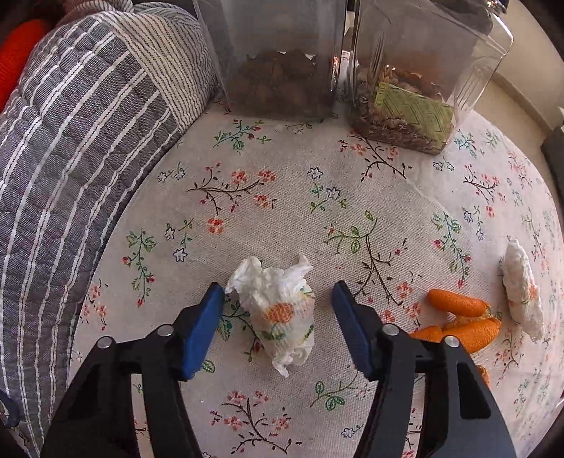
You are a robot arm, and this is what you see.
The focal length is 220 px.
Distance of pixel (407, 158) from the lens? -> Pixel (407, 158) sits about 14.3 cm away.
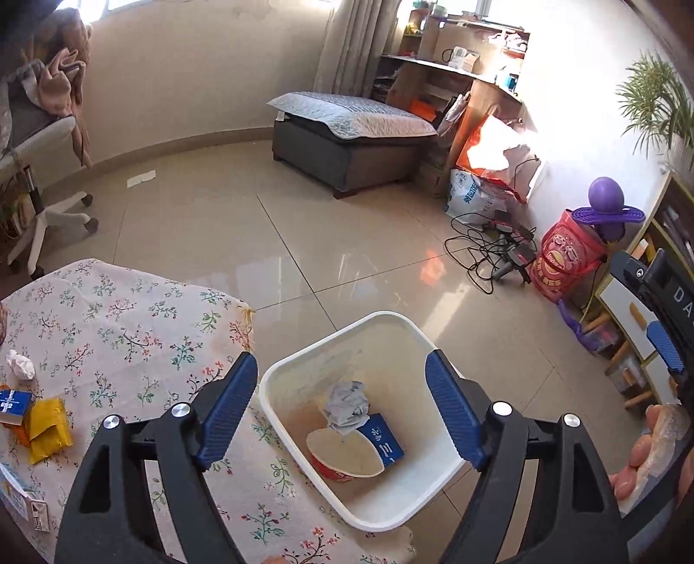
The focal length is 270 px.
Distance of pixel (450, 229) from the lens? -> Pixel (450, 229) sits about 108.2 cm away.
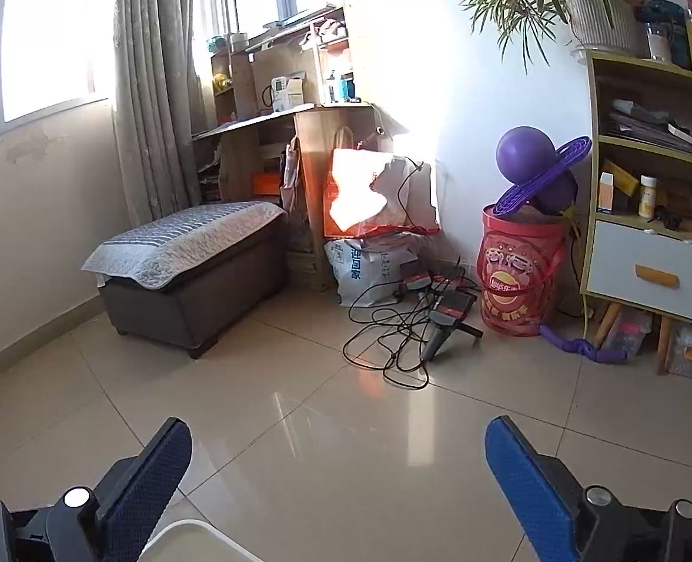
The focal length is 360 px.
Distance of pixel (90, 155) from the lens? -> Pixel (90, 155) sits about 137.0 cm away.
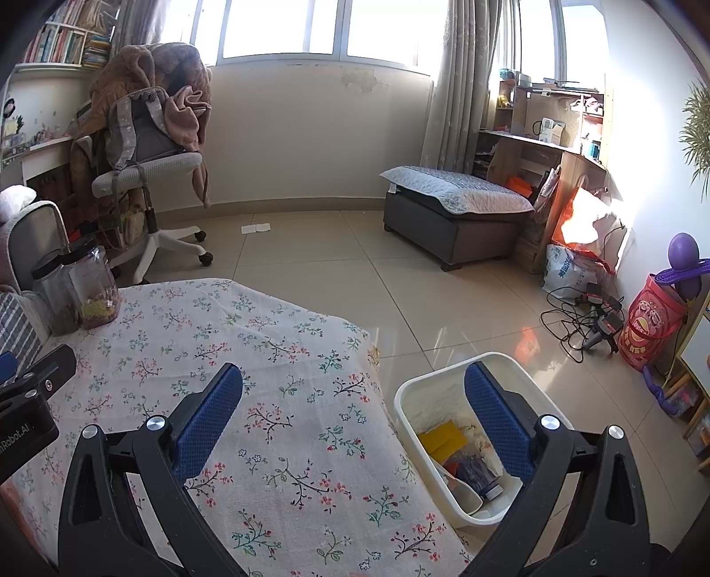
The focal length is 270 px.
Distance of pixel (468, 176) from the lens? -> Pixel (468, 176) sits about 134.9 cm away.
